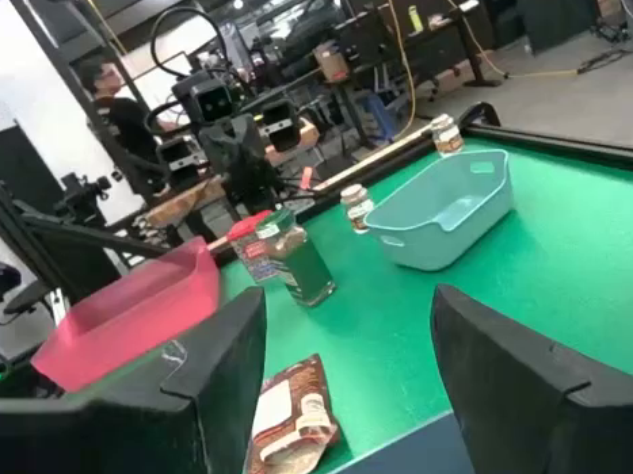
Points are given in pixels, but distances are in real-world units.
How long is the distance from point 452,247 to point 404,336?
0.341 ft

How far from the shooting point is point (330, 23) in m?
4.228

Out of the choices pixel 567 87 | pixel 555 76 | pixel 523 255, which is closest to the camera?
pixel 523 255

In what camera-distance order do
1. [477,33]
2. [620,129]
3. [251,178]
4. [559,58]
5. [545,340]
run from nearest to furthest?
[545,340] < [251,178] < [620,129] < [559,58] < [477,33]

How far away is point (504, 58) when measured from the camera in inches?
197.77

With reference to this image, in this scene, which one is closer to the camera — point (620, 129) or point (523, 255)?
point (523, 255)

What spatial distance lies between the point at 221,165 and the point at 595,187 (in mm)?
422

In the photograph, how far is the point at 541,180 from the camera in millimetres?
494

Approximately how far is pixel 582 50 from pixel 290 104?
14.978 ft

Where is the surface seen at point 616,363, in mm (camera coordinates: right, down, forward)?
(178, 75, 261)

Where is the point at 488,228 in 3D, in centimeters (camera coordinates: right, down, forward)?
(17.5, -0.9, 44.8)

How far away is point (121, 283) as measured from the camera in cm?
73.8

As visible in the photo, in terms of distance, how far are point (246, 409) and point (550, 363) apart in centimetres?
5.4

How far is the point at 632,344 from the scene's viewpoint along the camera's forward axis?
0.874ft

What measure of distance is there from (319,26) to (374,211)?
4.229 metres

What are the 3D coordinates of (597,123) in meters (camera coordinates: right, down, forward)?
(1.707, -0.688, 2.656)

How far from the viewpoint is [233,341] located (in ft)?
0.244

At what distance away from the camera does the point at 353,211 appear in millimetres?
599

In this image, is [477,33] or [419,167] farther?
[477,33]

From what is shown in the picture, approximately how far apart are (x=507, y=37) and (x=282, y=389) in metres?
5.441

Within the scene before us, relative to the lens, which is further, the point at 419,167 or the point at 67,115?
the point at 67,115

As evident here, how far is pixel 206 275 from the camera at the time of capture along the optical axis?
64.7cm

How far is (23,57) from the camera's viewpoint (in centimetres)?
351.9
